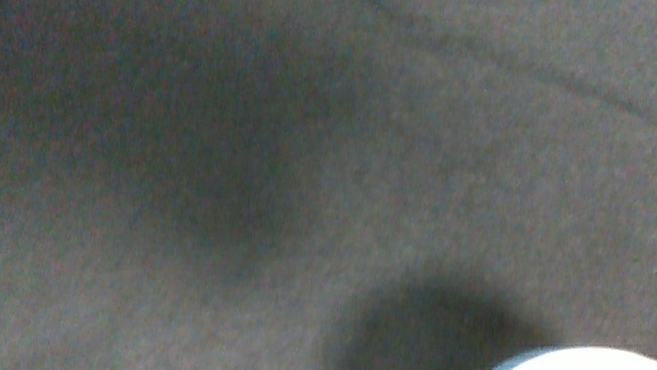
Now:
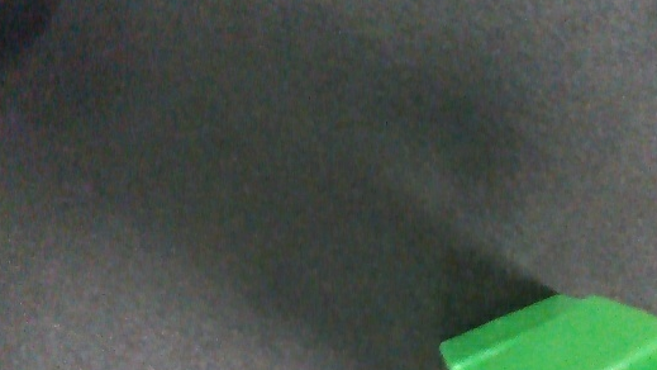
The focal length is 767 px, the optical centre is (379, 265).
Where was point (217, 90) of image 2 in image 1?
out of view
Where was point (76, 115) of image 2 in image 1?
out of view
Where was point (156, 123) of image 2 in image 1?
out of view
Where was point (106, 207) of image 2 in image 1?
out of view
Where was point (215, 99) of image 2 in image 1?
out of view
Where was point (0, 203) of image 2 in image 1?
out of view
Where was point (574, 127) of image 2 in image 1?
out of view
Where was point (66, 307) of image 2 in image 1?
out of view
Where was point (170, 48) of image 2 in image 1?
out of view
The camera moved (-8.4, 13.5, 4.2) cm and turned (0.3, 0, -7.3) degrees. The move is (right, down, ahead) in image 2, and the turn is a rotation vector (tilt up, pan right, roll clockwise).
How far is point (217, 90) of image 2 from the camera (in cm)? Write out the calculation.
Match in image 1: out of view, so can't triangulate
Depth ~ 18.0 cm
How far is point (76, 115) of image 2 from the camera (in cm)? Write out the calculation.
Match in image 1: out of view, so can't triangulate
Depth ~ 18.1 cm
